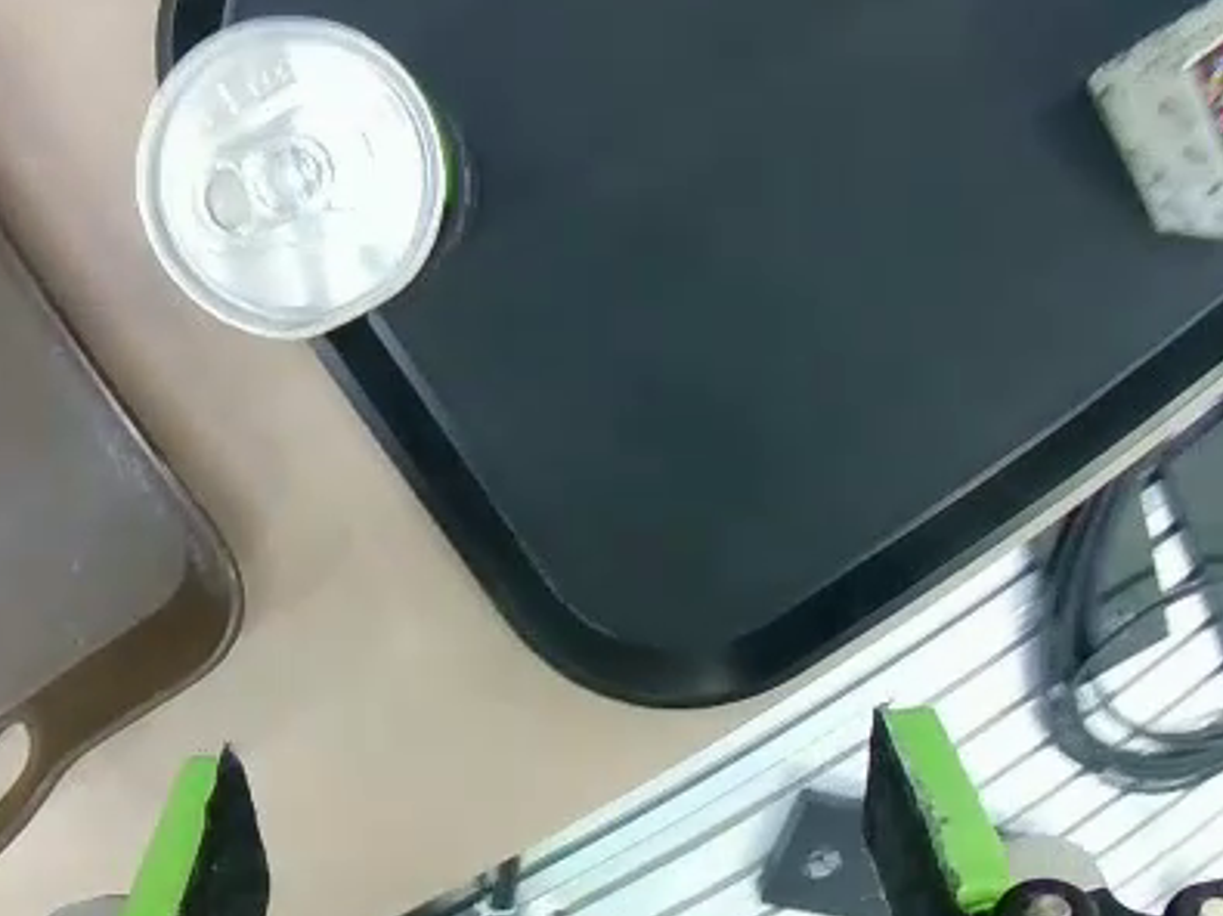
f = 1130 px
<question>I'm about to grab the can located at (298, 165). How wide is it?</question>
<answer>52 millimeters</answer>
<question>The can located at (298, 165) is how far from the camera?</question>
<answer>178 millimeters</answer>
